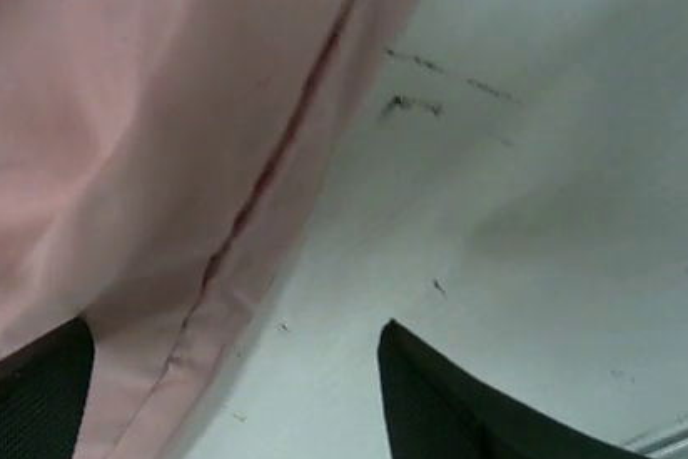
Query: Is the pink cloth @ 44,87 further left than the gripper is?
Result: yes
Query: Would a 9 centimetres advance of the TCP along its approach vector fall short of the pink cloth @ 44,87?
Result: no
